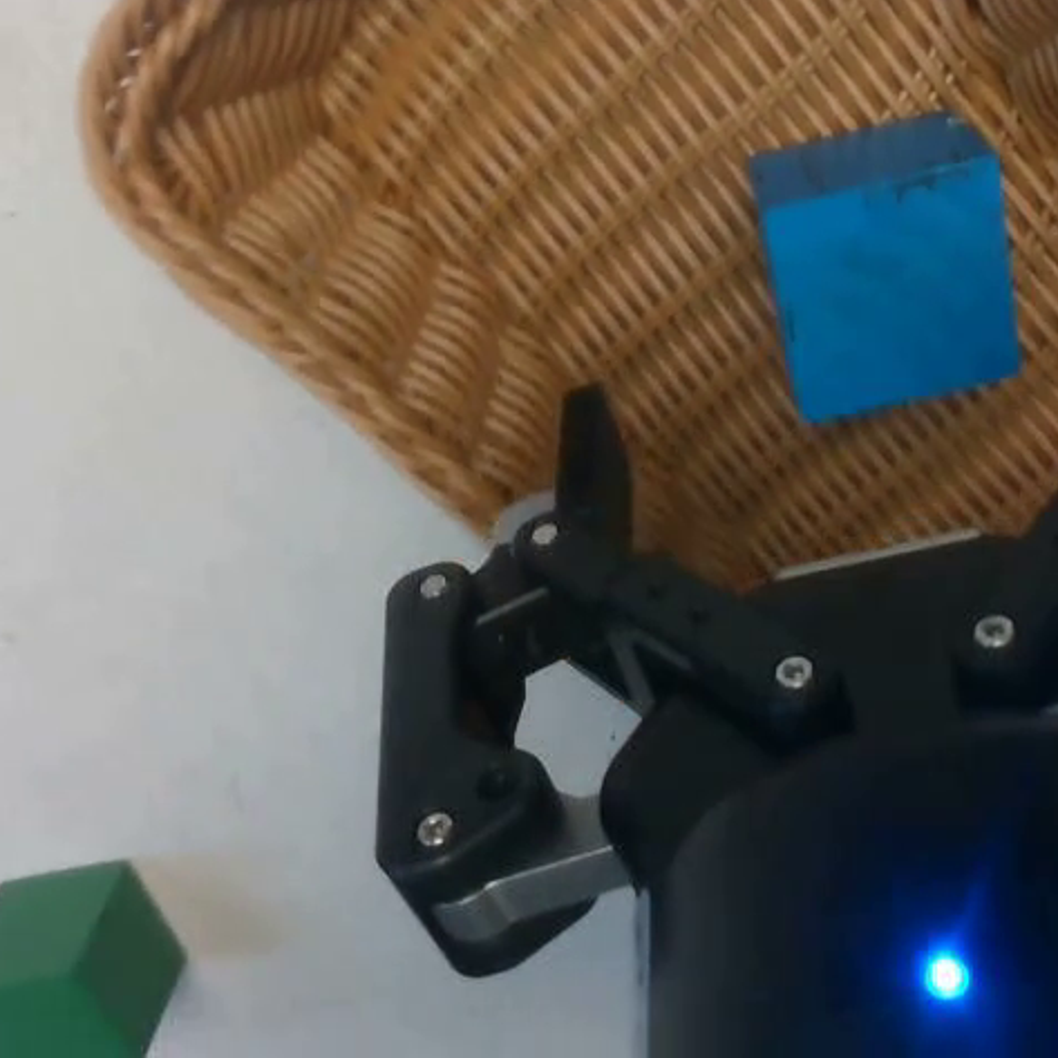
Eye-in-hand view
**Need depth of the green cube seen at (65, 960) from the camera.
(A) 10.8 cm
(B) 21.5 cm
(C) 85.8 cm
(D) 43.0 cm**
D

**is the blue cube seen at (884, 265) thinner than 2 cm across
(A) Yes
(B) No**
B

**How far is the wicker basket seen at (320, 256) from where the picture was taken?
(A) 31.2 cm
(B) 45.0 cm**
A

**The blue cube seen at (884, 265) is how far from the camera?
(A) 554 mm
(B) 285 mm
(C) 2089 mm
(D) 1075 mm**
B

